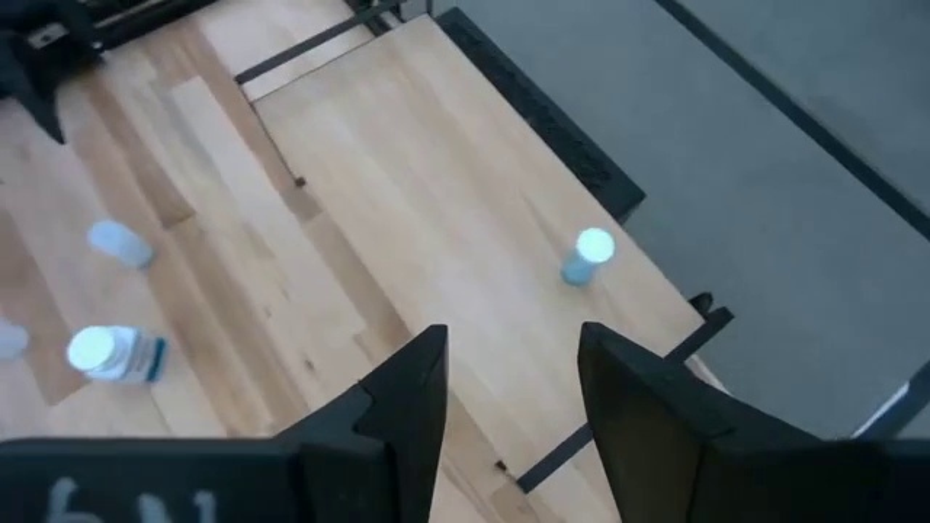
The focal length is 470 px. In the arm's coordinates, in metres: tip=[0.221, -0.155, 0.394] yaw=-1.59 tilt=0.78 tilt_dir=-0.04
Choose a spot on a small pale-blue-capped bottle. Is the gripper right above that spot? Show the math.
Small pale-blue-capped bottle: at (596, 247)
Spot straight below the gripper: (475, 433)
Error right in the image ≈ 0.082 m
Error up in the image ≈ 0.118 m
Image right, in the arm's axes = (cos(yaw), sin(yaw)) = (cos(-1.59), sin(-1.59)) = (-0.019, -1.000)
Image up, in the arm's axes = (-sin(yaw), cos(yaw)) = (1.000, -0.019)
Move = error right * image right + error up * image up = 0.082 * (-0.019, -1.000) + 0.118 * (1.000, -0.019) = (0.116, -0.084) m
Goal = tip + move = (0.221, -0.155) + (0.116, -0.084) = (0.337, -0.239) m
Distance to move = sqrt(0.116^2 + (-0.084)^2) = 0.143 m
Lined up (within 0.02 m)? 0.143 >= 0.02, so no
